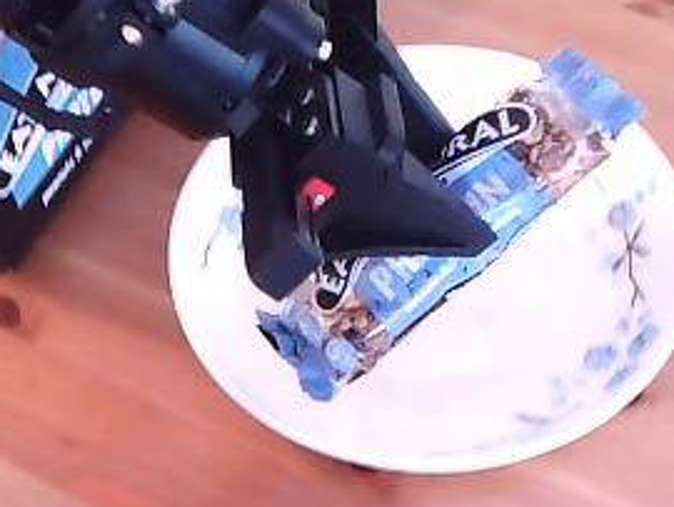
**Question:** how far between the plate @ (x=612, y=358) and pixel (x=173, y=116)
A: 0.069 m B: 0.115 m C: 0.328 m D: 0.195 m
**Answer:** D

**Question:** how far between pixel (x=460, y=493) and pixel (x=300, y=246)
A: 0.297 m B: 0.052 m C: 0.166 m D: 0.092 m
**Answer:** C

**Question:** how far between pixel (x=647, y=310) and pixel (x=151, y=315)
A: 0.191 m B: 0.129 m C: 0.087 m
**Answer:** A

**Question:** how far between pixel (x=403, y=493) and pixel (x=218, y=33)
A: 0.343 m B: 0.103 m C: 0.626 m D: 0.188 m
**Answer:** D

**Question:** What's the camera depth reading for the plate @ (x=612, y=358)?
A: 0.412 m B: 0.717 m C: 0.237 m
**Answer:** A

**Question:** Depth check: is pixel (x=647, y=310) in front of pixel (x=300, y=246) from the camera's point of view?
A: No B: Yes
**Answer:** A

